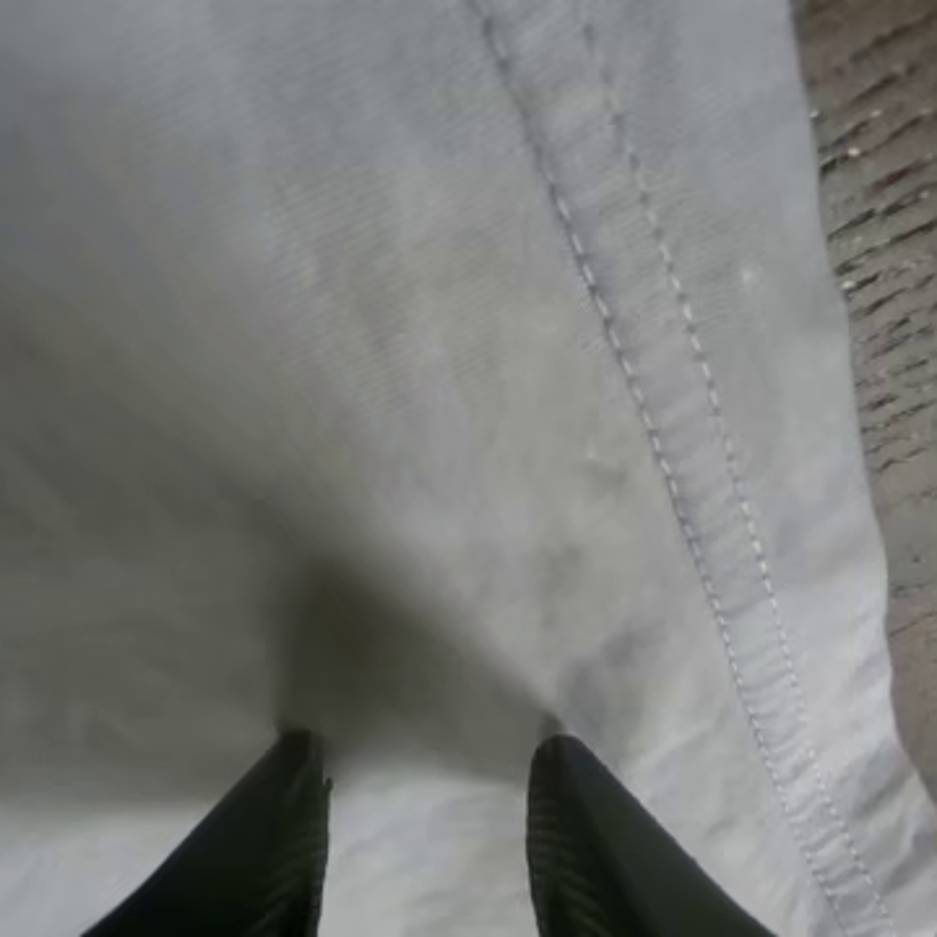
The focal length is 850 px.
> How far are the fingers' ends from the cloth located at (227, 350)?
Roughly 5 centimetres.
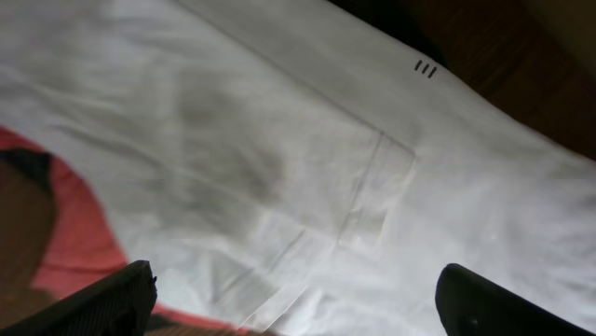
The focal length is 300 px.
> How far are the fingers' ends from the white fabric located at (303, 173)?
Roughly 10 centimetres.
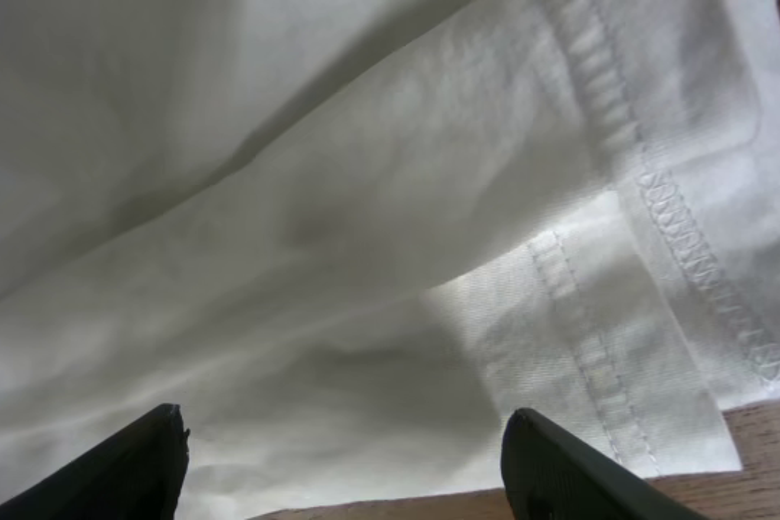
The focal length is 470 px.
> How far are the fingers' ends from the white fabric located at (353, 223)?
Roughly 5 centimetres.
